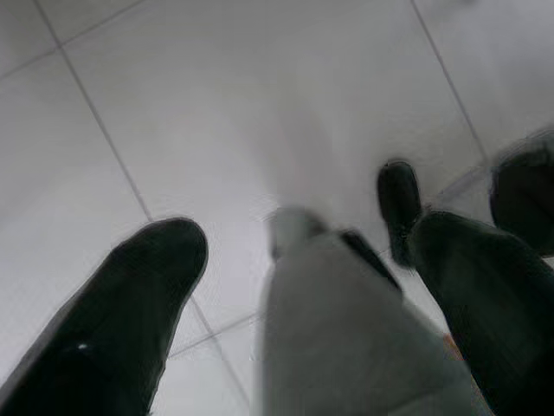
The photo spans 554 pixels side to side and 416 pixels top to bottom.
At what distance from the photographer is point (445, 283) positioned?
86mm

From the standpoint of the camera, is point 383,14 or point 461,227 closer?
point 461,227

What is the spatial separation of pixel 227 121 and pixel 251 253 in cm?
21.8

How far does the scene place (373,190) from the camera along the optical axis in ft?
1.90

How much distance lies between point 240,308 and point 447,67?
1.704 ft

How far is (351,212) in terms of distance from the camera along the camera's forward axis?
57.9cm

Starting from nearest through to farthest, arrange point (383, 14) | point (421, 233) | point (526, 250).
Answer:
point (526, 250) → point (421, 233) → point (383, 14)

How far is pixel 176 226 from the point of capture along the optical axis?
9.4 centimetres

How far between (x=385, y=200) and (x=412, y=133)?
11.9 centimetres

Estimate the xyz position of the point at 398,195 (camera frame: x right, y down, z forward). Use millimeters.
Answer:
(192, -18, 561)

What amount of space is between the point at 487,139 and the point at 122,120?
0.60 metres

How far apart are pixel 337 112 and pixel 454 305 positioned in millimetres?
520

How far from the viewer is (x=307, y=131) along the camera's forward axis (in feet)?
1.87

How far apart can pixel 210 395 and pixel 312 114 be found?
1.689ft

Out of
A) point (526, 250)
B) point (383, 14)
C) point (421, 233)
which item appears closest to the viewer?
point (526, 250)

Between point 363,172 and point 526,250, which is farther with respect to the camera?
point 363,172

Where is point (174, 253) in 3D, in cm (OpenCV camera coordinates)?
(-2.5, 1.1, 8.5)

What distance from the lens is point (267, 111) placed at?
1.868 ft

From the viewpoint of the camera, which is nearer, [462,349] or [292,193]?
[462,349]

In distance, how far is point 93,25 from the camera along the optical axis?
56.1 cm

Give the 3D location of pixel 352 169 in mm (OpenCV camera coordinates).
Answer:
(121, -61, 575)

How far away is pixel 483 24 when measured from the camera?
56.2 cm

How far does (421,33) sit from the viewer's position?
560 mm
